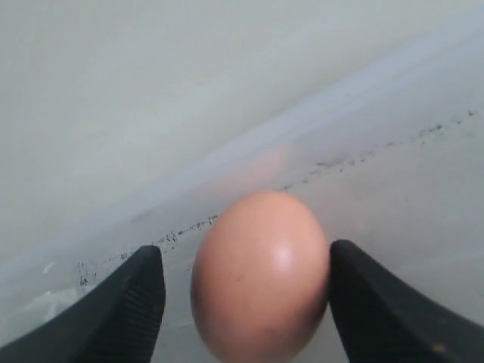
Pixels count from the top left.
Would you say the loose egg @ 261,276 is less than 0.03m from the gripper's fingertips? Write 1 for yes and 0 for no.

1

